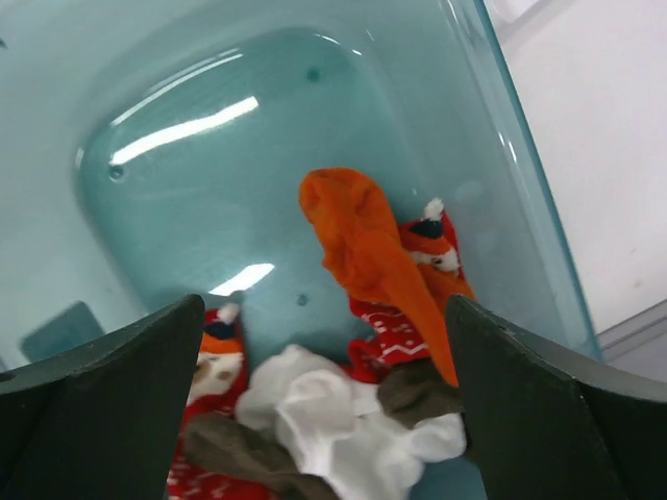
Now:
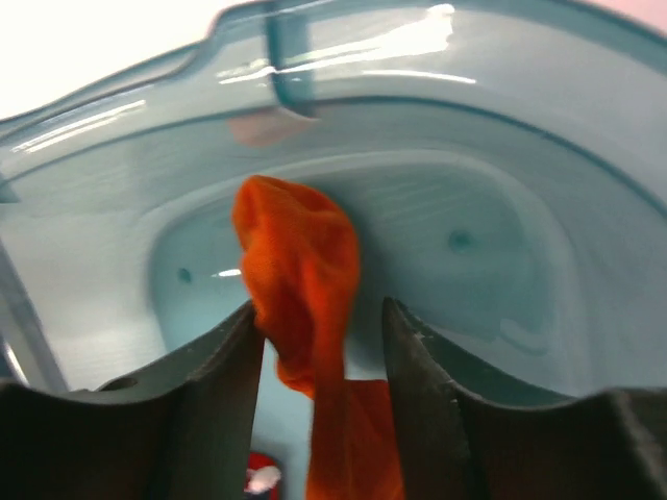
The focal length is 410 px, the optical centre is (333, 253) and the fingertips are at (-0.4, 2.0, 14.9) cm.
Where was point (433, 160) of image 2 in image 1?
[280, 26]
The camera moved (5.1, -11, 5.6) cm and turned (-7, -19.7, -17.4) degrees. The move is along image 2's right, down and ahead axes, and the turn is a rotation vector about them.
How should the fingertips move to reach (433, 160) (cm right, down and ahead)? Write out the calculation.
Match in image 1: (280, 26)
Lens distortion: small
With the camera's turn undone = (280, 26) rotated by (7, 19.7, 17.4) degrees = (512, -41)
Disparity in y = -41 - 160 = -201 px
Pixels from centre = -41 - 253 = -294 px
Depth = (focal length * move down - pixels from centre * move ahead) / disparity = (410 * (-11) - (-294) * 5.6) / (-201) = (-4510 - (-1646.4)) / (-201) = -2863.6 / (-201) = 14.2 cm
Right of the camera = (x - centre x) * depth / focal length = (433 - 333) * 14.2 / 410 = 3.5 cm
Down from the camera = (y - centre y) * depth / focal length = (160 - 253) * 14.2 / 410 = -3.2 cm
Offset = (right, down, depth) - fingertips = (3.5, -3.2, 14.2) - (-0.4, 2.0, 14.9) = (3.9, -5.2, -0.7) cm
Between the fingers? no
